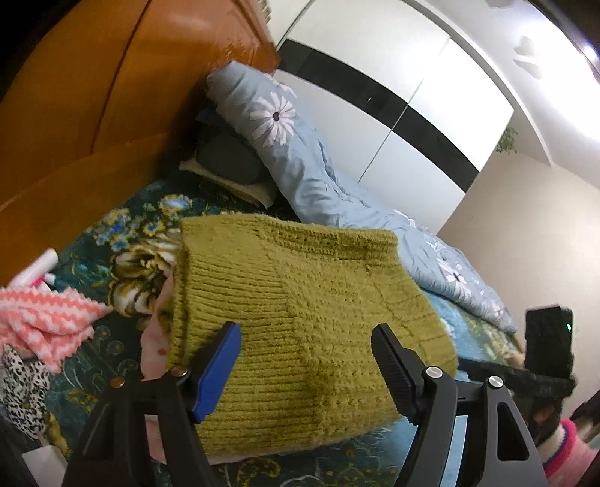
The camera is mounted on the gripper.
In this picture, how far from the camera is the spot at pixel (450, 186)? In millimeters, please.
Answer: The range from the camera to the spot at pixel (450, 186) is 1672 mm.
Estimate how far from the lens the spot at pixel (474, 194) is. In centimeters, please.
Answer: From the lens, the spot at pixel (474, 194) is about 240.2 cm away.
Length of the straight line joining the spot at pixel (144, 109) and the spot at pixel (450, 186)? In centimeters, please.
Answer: As the crow flies, the spot at pixel (144, 109) to the spot at pixel (450, 186) is 217.6 cm.
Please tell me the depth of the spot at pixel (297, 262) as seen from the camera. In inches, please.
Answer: From where the picture was taken, the spot at pixel (297, 262) is about 7.8 in away.
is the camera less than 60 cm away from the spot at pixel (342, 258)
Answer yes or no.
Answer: Yes.
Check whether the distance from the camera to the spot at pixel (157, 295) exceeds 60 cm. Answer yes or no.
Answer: No.
